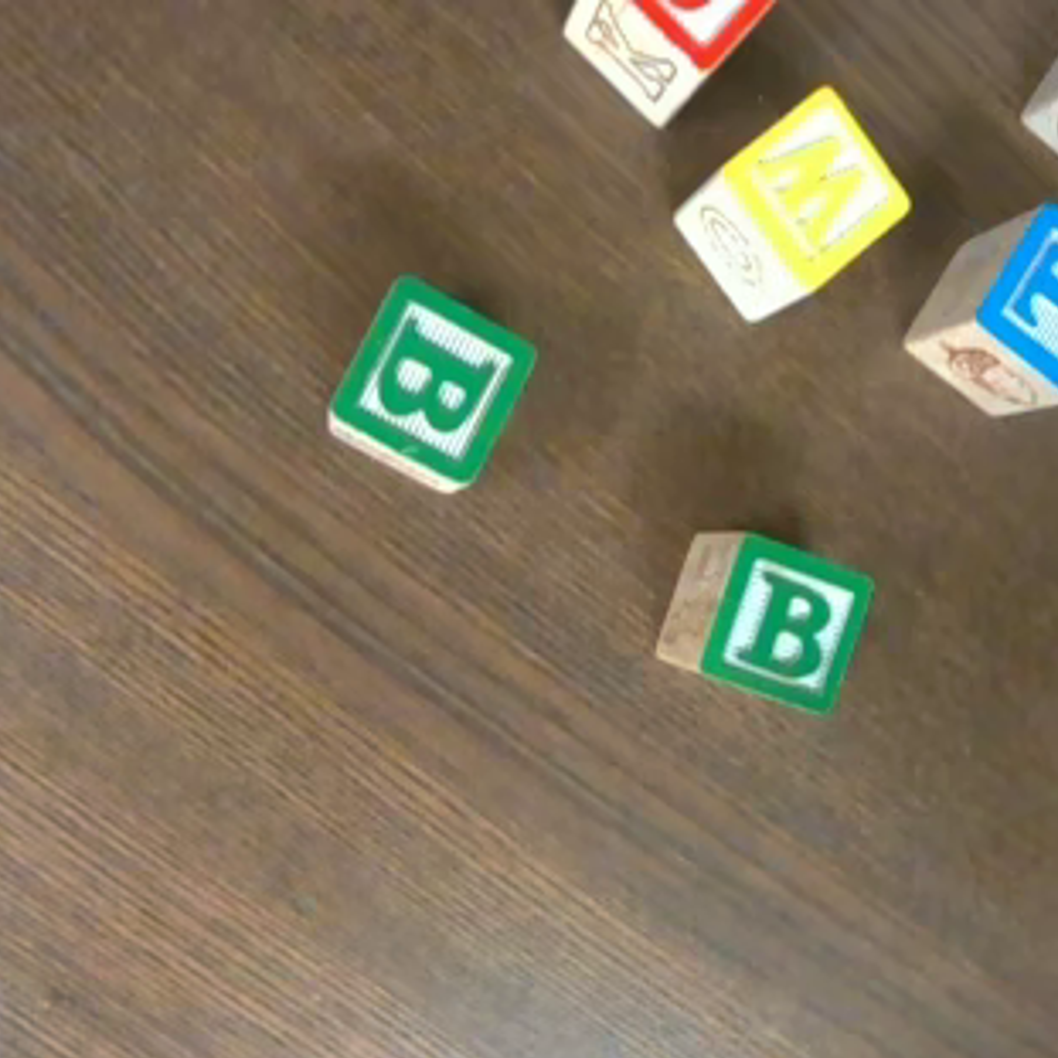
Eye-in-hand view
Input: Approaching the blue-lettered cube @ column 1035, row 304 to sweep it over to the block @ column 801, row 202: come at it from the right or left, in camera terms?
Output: right
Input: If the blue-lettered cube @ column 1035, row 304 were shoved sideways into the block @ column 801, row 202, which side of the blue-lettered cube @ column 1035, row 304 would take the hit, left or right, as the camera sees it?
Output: left
